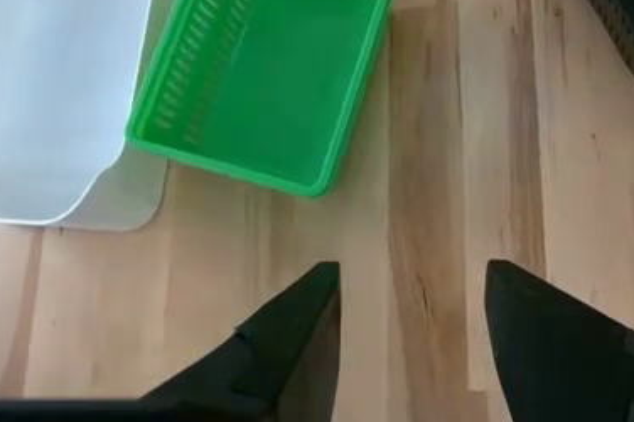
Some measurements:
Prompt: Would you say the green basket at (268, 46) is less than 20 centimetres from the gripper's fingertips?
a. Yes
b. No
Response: b. No

